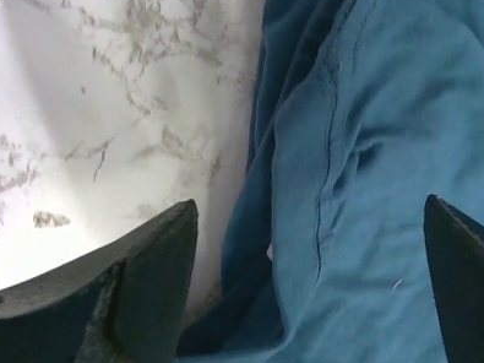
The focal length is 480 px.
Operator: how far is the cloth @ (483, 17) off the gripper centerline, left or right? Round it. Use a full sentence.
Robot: Centering the tool tip on the cloth calls for a sideways translation of 6 centimetres to the right.
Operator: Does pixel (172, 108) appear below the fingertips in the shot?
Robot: No.
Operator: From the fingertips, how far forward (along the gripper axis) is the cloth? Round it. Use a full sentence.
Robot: Looking down the gripper's axis, the fingertips are behind the cloth by 6 centimetres.
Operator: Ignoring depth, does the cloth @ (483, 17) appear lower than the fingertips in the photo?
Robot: No.
